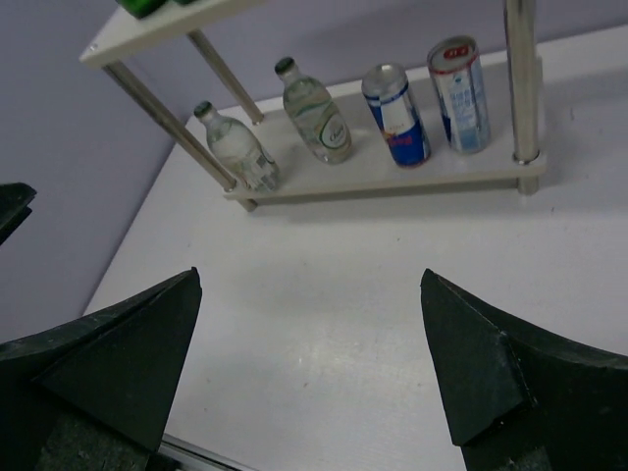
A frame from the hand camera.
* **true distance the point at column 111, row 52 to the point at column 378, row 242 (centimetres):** 41.1
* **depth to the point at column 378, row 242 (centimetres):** 56.1
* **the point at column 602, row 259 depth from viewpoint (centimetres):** 42.2
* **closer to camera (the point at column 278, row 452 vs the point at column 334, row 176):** point at column 278, row 452
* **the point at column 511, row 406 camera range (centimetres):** 7.6
